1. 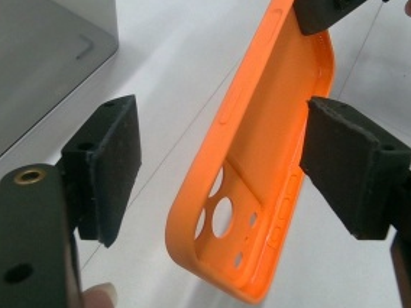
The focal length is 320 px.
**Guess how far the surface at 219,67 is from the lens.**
10.8 in.

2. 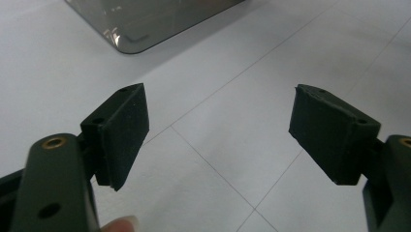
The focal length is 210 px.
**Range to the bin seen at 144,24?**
8.1 in.

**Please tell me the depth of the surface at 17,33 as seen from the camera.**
9.1 in.

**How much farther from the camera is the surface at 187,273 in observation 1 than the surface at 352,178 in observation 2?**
4.4 in.

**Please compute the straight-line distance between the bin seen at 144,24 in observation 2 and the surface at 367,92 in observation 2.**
9.5 in.

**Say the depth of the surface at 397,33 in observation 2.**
11.4 in.

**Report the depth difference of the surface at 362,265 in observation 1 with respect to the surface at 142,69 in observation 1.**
-1.8 in.

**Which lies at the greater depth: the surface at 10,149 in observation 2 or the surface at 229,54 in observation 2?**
The surface at 229,54 in observation 2.

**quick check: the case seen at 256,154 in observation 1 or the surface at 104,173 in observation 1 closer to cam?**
The surface at 104,173 in observation 1.

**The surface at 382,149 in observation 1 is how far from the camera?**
2.9 in.

